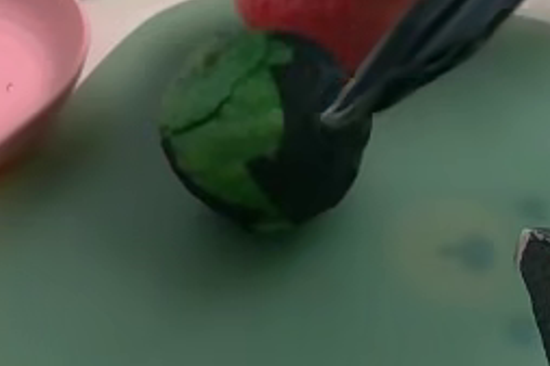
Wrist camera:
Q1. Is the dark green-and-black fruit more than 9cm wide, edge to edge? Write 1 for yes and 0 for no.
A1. 0

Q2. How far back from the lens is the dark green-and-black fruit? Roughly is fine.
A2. 23cm

